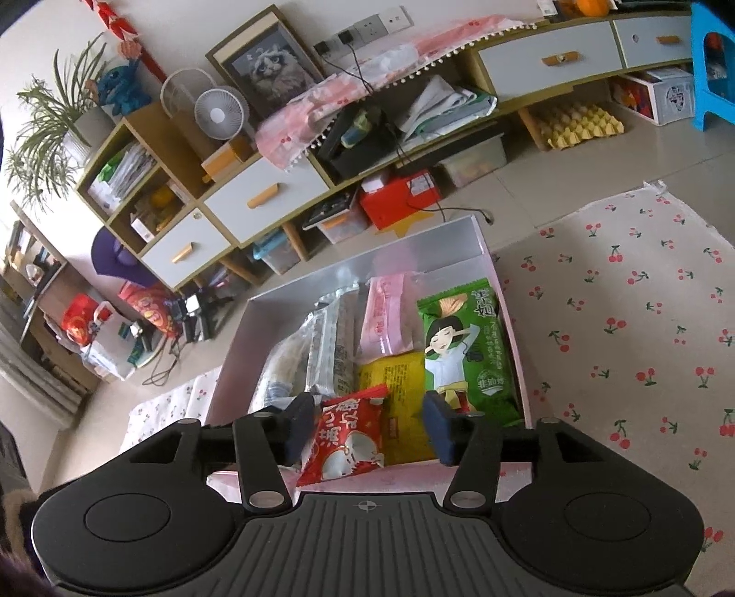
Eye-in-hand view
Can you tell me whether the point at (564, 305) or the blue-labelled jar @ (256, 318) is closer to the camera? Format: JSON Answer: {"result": null}
Find a red packet and give the pixel. Format: JSON Answer: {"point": [347, 434]}
At which pixel can you see a pink box, and how far away, in centimetres? Format: JSON Answer: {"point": [229, 362], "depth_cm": 30.9}
how far away is the point at (564, 521) from the yellow packet @ (399, 381)
Give it in centimetres. Format: JSON Answer: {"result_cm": 18.2}
Where in the image do you see the pink packet, and how far from the camera (in centimetres)? Format: JSON Answer: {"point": [383, 316], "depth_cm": 26.3}
